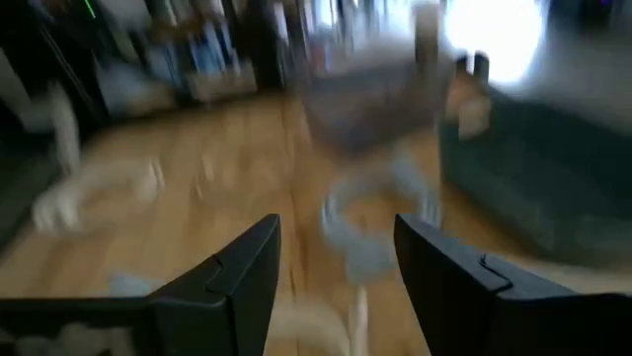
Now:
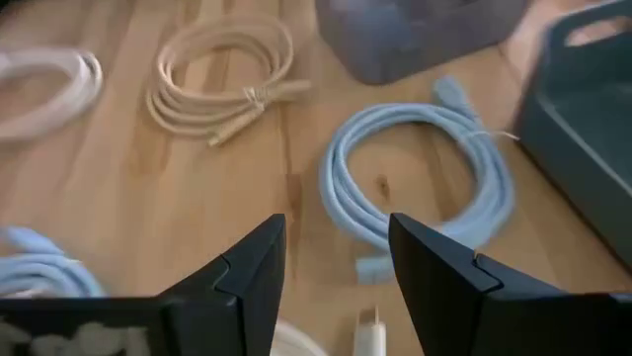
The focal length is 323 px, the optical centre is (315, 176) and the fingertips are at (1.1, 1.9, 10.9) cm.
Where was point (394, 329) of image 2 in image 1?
[379, 318]
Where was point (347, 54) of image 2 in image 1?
[328, 145]
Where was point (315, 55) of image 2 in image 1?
[309, 154]
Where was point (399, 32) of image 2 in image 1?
[361, 127]
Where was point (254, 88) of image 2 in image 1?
[270, 173]
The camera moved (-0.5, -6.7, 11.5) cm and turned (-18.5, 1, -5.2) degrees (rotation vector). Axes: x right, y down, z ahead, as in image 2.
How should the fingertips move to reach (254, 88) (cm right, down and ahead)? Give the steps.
In image 1: (270, 173)
Lens distortion: small
With the camera's turn undone = (270, 173) rotated by (18.5, -1, 5.2) degrees = (267, 60)
Parallax in y = 60 - 88 = -28 px
Pixels from centre = 60 - 176 = -116 px
Depth = (focal length · move down - pixels from centre · move ahead) / parallax = (323 · (-6.7) - (-116) · 11.5) / (-28) = (-2164.1 - (-1334)) / (-28) = -830.1 / (-28) = 29.6 cm
Right of the camera = (x - centre x) · depth / focal length = (254 - 315) · 29.6 / 323 = -5.6 cm
Down from the camera = (y - centre y) · depth / focal length = (88 - 176) · 29.6 / 323 = -8.1 cm
From the fingertips = (right, down, depth) - fingertips = (-5.6, -8.1, 29.6) - (1.1, 1.9, 10.9) = (-6.7, -10.0, 18.7) cm
Between the fingers? no
